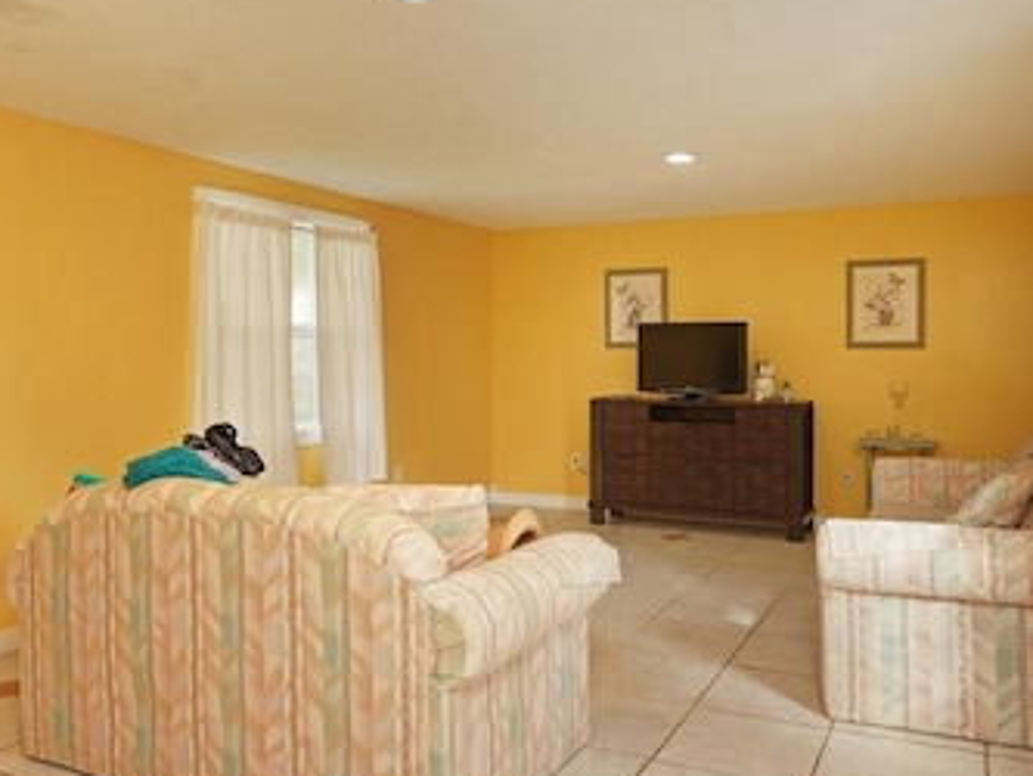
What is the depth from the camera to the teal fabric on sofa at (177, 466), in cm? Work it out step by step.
Edges: (121, 482), (233, 476)
Physical span parallel to the image plane ~ 32.9 cm
Apparent span = sqrt((233 - 121)**2 + (482 - 476)**2) = 112 px
Focal length ~ 900 px
Depth = focal length * physical span / apparent span = 900 * 32.9 / 112 = 264.4 cm
